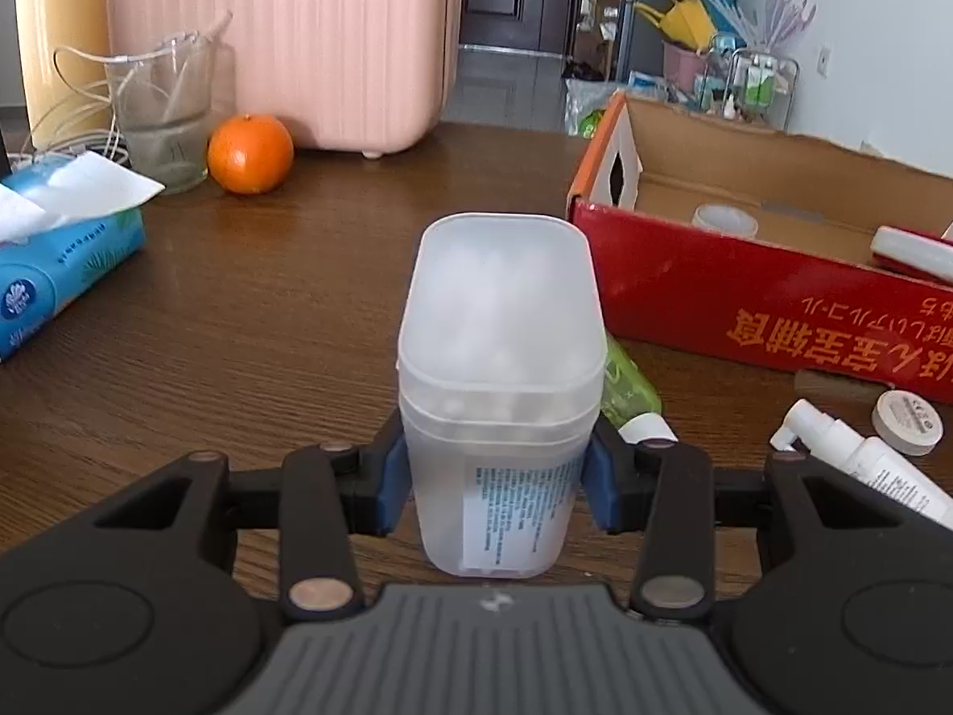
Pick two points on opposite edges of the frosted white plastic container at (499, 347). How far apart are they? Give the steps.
True span ≈ 3.8 cm
Edge pixels: (398, 391), (600, 400)
Span in pixels = √((600 - 398)² + (400 - 391)²) = 202 px
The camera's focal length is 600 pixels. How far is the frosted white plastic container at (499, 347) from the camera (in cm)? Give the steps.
Distance = focal length · true span / span in pixels = 600 · 3.8 / 202 = 11.3 cm
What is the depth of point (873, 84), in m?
1.29
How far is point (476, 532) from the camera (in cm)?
13.0
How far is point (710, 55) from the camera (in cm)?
201.9
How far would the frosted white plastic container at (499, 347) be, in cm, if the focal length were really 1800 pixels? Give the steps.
Distance = focal length · true span / span in pixels = 1800 · 3.8 / 202 = 33.9 cm
